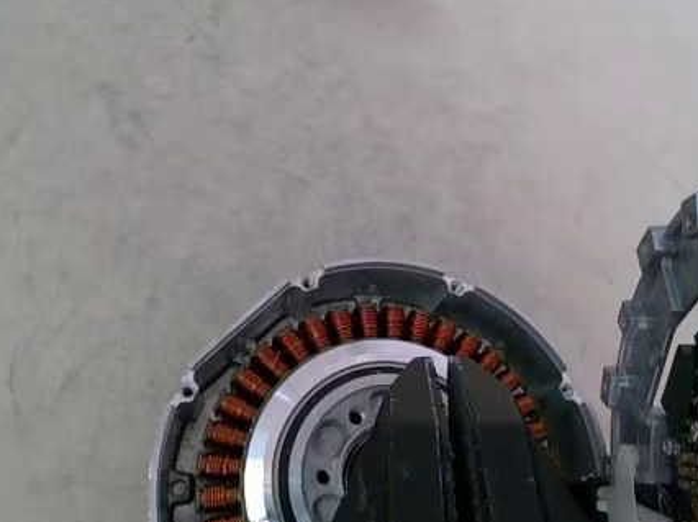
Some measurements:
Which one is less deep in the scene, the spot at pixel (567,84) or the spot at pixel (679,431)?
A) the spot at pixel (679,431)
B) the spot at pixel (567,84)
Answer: A
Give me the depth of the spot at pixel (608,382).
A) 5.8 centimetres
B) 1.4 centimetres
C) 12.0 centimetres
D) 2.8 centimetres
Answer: C
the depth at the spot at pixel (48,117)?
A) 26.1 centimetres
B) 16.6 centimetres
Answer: B
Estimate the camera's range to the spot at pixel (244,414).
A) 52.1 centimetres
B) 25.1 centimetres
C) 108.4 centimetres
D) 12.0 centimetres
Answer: D
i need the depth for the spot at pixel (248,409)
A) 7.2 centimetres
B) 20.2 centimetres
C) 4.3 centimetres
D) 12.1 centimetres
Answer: D
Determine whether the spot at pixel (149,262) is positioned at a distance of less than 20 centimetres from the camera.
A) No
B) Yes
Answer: B
